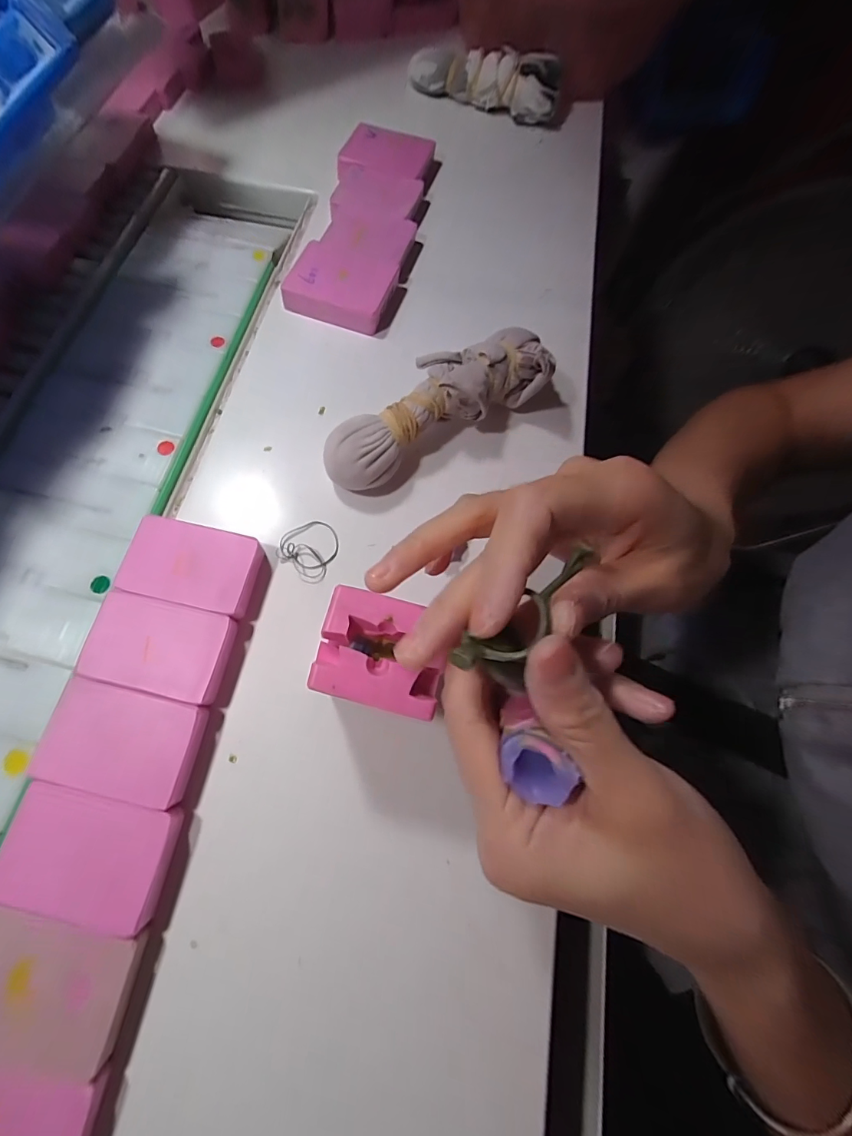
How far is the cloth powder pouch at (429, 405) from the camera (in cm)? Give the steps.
Opposite edges: (324, 465), (541, 342)
True size ≈ 16.4 cm
Apparent size = √((541 - 324)² + (465 - 342)²) = 249 px
Focal length ≈ 440 px
Distance from the camera = focal length · true size / apparent size = 440 · 16.4 / 249 = 29.0 cm
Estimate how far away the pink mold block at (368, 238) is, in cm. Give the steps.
Opposite edges: (331, 221), (412, 247)
True size ≈ 7.2 cm
Apparent size = √((412 - 331)² + (247 - 221)²) = 85 px
Distance from the camera = focal length · true size / apparent size = 440 · 7.2 / 85 = 37.3 cm
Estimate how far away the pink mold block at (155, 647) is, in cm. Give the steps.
Opposite edges: (88, 633), (226, 668)
True size ≈ 7.7 cm
Apparent size = √((226 - 88)² + (668 - 633)²) = 142 px
Distance from the camera = focal length · true size / apparent size = 440 · 7.7 / 142 = 23.9 cm
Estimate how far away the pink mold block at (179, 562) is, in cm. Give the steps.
Opposite edges: (127, 549), (256, 582)
True size ≈ 7.8 cm
Apparent size = √((256 - 127)² + (582 - 549)²) = 133 px
Distance from the camera = focal length · true size / apparent size = 440 · 7.8 / 133 = 25.8 cm
